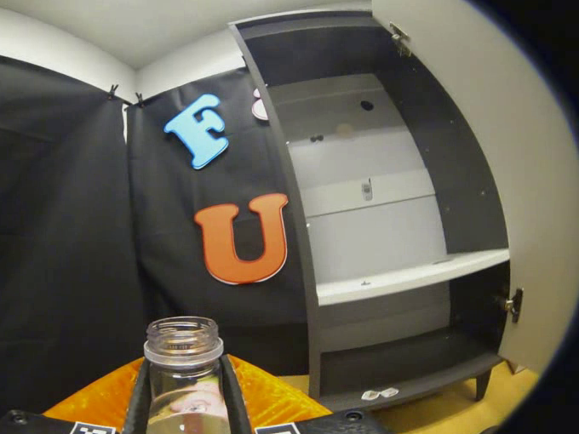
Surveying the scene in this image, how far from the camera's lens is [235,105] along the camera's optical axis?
3.227 ft

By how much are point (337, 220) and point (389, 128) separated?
316 mm

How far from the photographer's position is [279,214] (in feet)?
2.71

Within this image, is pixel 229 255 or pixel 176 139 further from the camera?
pixel 176 139

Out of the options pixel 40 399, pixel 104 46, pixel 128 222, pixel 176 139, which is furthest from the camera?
pixel 104 46

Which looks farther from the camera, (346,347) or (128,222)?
(128,222)

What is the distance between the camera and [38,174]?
20.98 inches

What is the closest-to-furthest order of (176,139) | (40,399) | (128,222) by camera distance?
(40,399) → (128,222) → (176,139)

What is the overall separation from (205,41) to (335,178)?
169.6 cm

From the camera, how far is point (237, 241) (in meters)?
0.82

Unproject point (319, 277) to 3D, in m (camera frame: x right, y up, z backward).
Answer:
(0.072, -0.149, -0.594)

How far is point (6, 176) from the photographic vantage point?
42.5 centimetres

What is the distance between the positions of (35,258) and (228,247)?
58.5 centimetres

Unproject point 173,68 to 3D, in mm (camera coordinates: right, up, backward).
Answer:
(-685, 1195, -1506)

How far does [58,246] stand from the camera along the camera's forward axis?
553mm

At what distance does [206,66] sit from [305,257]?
1667 millimetres

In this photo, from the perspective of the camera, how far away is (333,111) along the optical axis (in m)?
0.68

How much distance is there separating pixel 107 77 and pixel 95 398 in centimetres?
198.0

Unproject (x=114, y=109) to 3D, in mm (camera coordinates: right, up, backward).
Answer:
(-679, 543, -887)

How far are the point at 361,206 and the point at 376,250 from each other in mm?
115

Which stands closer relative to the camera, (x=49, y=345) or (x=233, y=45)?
(x=49, y=345)

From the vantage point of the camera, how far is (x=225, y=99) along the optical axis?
99.4 centimetres

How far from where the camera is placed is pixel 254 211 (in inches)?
33.18
